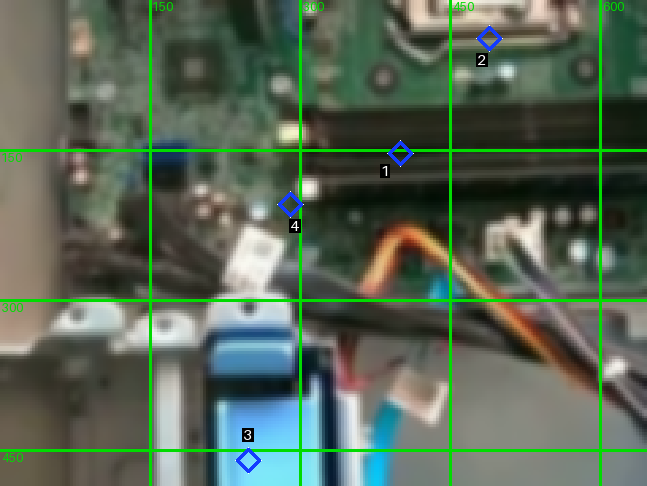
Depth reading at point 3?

6.9 inches

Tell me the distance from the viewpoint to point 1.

12.7 inches

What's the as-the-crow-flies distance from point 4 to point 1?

1.7 inches

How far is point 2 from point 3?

8.4 inches

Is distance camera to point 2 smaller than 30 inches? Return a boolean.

true

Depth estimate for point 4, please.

12.8 inches

